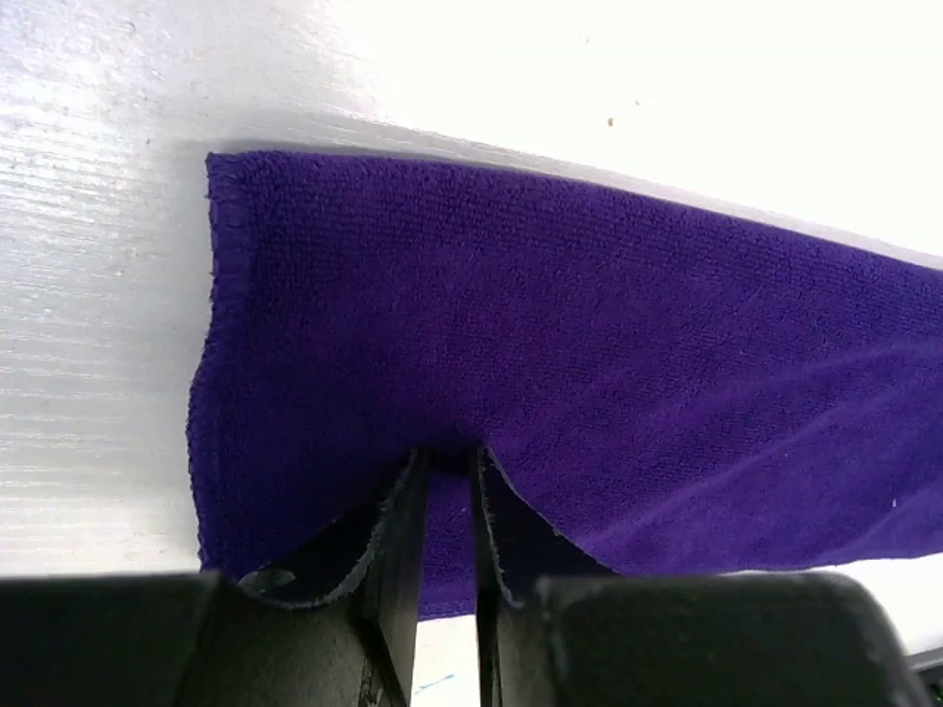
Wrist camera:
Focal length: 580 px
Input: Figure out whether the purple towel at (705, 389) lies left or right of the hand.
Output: Relative to the gripper, the purple towel is on the right.
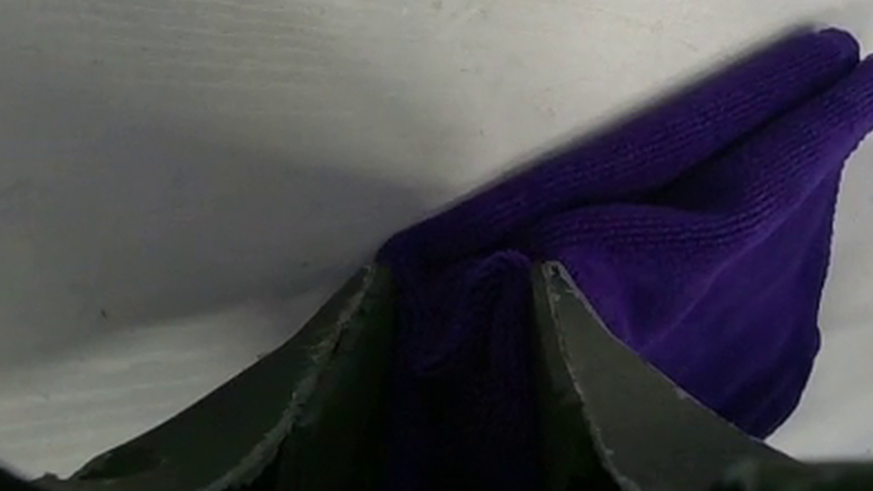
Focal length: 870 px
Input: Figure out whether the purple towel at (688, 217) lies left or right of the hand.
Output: Relative to the gripper, the purple towel is on the right.
